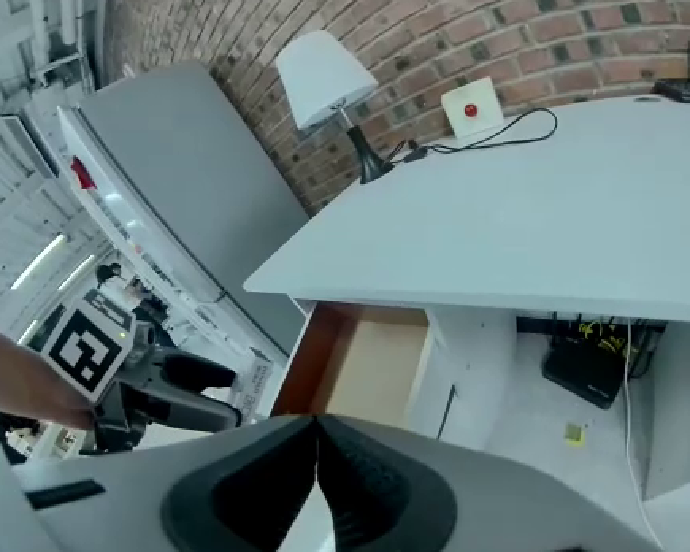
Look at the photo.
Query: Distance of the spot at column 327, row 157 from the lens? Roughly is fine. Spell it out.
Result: eighty-six centimetres
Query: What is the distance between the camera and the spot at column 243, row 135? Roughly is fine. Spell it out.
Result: eighty-three centimetres
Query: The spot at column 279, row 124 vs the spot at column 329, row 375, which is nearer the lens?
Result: the spot at column 329, row 375
